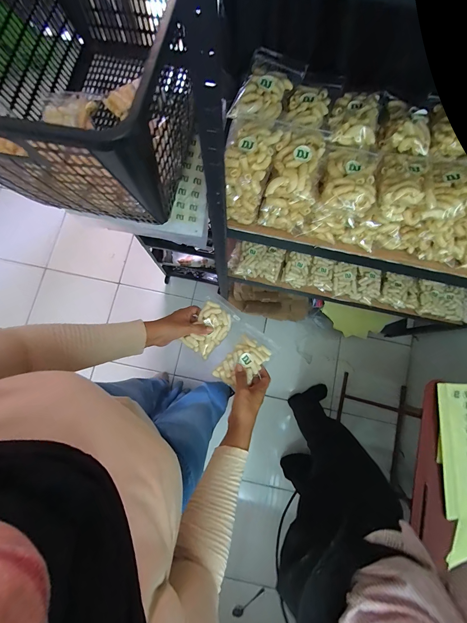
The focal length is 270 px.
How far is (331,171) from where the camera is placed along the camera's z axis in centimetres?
44.3

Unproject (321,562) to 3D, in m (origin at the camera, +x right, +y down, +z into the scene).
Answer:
(0.155, 0.444, 0.475)

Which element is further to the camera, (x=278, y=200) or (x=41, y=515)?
(x=278, y=200)

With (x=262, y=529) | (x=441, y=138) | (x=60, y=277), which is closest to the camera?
(x=441, y=138)

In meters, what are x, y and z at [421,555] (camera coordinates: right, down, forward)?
(0.326, 0.423, 0.466)

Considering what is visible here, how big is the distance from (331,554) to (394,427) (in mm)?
997

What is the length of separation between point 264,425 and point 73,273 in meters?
1.310

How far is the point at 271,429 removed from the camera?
1423 millimetres

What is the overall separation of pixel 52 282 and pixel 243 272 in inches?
43.87

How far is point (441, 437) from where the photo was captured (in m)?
0.695

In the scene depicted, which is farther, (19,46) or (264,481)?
(264,481)

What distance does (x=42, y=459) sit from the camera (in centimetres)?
18.5

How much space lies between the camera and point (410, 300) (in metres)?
0.891

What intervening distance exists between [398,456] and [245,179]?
136.7cm

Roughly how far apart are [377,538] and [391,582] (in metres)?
0.080

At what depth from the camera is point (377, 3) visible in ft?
1.603

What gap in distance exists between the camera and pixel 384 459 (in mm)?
1232

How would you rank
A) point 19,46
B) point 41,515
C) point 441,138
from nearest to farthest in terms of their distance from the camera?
point 41,515 → point 441,138 → point 19,46

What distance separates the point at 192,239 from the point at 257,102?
0.343 meters

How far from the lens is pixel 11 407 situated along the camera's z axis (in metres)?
0.229

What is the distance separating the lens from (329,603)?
1.470 feet

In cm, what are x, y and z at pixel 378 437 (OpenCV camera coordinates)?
(69.6, 60.6, 129.1)

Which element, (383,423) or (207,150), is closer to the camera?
(207,150)
